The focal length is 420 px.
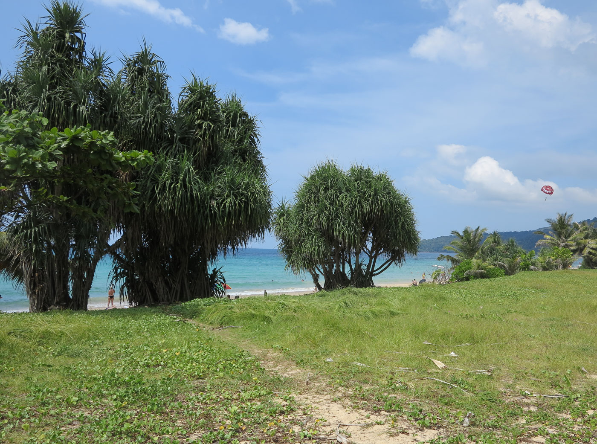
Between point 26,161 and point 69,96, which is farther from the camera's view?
point 69,96

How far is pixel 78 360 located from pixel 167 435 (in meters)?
2.63

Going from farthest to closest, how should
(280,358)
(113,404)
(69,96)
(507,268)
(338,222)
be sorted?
(507,268) > (338,222) > (69,96) > (280,358) > (113,404)

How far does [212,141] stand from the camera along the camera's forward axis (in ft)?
38.3

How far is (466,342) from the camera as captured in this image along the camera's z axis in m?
6.35

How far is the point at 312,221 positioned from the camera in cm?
1505

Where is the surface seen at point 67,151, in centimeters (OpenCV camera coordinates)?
(-411, -125, 744)

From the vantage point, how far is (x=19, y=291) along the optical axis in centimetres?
3206

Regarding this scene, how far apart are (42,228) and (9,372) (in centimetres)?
498

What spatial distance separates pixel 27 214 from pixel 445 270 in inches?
930

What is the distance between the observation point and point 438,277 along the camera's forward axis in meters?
25.5

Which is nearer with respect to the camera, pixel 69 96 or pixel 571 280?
pixel 69 96

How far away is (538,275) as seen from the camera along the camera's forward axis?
59.3 feet

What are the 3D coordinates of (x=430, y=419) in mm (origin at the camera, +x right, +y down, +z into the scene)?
(1118, 1676, 3543)

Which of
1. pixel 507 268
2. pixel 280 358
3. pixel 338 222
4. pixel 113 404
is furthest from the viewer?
pixel 507 268

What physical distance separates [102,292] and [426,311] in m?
31.1

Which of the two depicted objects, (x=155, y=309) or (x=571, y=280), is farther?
(x=571, y=280)

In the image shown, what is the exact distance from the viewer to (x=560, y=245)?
3412cm

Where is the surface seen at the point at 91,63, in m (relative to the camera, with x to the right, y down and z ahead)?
(-4.96, -3.80, 10.04)

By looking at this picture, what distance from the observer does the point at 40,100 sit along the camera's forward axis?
893 centimetres

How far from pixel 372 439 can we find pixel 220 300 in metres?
7.45

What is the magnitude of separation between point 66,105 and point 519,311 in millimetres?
11012

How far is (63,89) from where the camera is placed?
9.26 m
